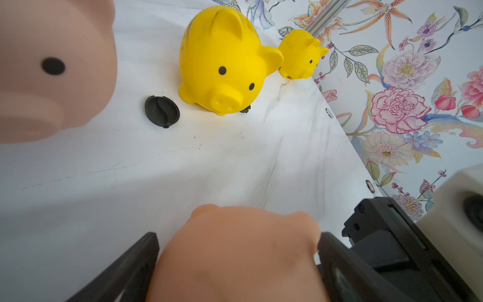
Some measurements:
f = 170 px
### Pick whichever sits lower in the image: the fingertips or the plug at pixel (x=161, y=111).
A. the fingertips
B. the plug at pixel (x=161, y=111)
A

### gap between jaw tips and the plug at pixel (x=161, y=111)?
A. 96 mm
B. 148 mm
B

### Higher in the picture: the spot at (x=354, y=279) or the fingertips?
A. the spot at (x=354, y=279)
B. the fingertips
B

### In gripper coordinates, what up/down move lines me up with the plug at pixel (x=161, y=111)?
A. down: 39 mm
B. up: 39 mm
B

